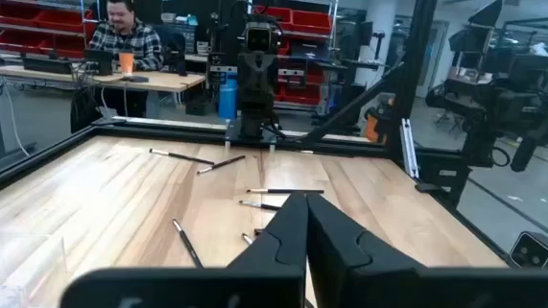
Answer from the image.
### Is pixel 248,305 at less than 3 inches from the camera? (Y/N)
Y

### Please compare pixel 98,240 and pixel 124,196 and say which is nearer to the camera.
pixel 98,240

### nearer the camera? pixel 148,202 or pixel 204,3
pixel 148,202

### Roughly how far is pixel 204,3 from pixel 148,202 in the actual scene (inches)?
~157 inches

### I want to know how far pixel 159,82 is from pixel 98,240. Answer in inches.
~66 inches

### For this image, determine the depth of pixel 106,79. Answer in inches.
~71 inches

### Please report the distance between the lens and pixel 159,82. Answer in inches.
~74 inches

